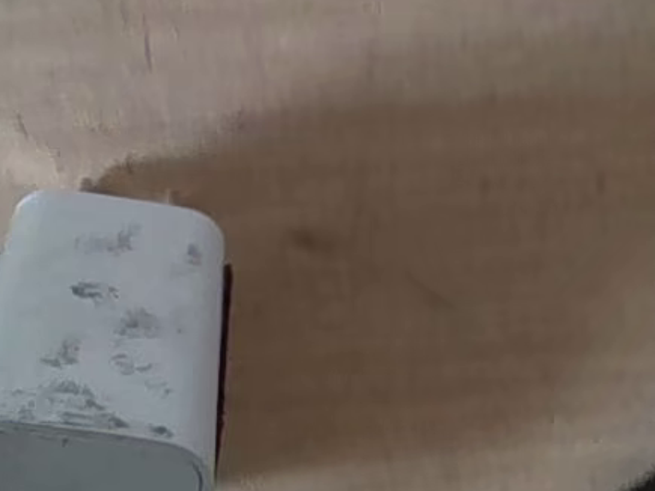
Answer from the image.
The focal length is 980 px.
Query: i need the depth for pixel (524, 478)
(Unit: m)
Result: It's about 0.167 m away.
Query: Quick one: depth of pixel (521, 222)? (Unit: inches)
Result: Maybe 6.1 in.
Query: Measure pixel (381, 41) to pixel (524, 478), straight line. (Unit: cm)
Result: Estimated: 7.7 cm.
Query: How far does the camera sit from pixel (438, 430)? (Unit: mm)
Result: Roughly 164 mm.
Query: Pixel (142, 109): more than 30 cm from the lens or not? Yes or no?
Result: No
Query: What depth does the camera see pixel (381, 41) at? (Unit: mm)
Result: Depth: 149 mm.
